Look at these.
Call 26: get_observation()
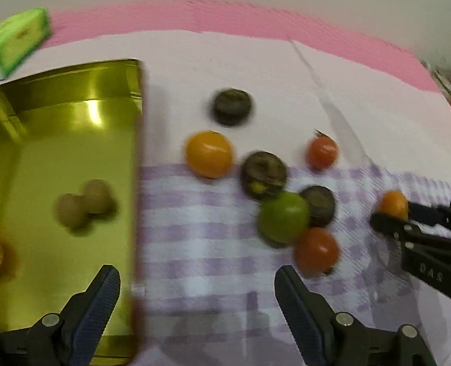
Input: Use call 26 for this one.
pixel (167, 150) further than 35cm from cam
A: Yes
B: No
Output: B: No
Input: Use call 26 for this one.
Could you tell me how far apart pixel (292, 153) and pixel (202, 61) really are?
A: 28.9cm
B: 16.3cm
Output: B: 16.3cm
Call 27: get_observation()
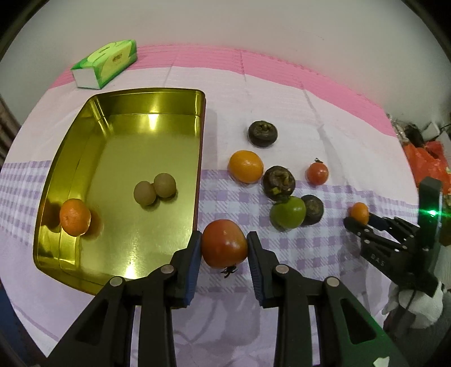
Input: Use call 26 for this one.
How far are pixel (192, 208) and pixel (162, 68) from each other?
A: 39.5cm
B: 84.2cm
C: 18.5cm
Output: C: 18.5cm
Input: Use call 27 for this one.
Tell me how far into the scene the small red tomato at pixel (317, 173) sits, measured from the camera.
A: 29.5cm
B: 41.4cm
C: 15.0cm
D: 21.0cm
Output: D: 21.0cm
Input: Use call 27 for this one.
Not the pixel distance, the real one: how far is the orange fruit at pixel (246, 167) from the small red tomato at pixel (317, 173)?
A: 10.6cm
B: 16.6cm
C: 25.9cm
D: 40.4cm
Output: A: 10.6cm
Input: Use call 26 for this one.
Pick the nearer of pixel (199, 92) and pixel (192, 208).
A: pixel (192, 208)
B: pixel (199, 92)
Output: A: pixel (192, 208)
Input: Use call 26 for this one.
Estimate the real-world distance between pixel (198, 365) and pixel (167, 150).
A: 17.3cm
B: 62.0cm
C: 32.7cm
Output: A: 17.3cm
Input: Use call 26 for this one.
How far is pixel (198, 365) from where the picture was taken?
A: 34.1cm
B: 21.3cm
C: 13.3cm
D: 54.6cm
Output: C: 13.3cm
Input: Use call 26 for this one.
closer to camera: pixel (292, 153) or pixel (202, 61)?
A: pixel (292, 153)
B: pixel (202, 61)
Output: A: pixel (292, 153)
